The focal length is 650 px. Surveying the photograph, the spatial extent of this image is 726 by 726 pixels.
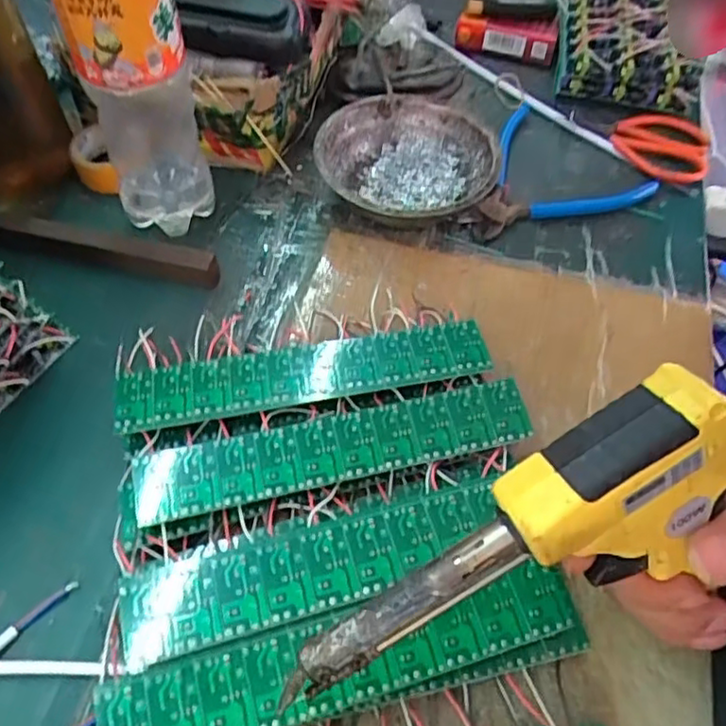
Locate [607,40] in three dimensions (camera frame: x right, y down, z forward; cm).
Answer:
(20.7, -27.3, 55.0)

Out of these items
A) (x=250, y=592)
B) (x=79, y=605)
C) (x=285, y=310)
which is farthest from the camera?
(x=285, y=310)

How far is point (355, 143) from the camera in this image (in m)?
0.494

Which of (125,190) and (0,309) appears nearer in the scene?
(0,309)

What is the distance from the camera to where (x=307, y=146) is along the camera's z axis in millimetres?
528

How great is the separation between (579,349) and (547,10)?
36.0 centimetres

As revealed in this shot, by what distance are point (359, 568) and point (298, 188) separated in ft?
0.970

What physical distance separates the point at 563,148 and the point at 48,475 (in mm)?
447

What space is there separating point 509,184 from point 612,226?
0.082 meters

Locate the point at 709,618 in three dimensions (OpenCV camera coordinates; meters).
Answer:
(0.142, 0.105, 0.267)

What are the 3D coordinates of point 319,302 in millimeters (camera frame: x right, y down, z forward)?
(-28, -39, 422)

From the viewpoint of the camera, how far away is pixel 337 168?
1.595 ft

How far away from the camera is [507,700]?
29.5 cm

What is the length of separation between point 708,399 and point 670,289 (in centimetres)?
26.1

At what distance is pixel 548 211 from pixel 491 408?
0.199 metres

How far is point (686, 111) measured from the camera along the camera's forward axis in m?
0.534

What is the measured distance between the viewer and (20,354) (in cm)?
38.5

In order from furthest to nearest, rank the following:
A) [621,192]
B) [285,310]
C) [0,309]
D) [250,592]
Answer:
1. [621,192]
2. [285,310]
3. [0,309]
4. [250,592]

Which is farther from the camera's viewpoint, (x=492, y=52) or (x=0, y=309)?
(x=492, y=52)

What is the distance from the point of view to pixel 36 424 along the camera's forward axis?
1.248 ft

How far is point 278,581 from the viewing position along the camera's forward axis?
0.291 metres

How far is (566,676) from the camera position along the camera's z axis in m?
0.305

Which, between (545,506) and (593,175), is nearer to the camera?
(545,506)
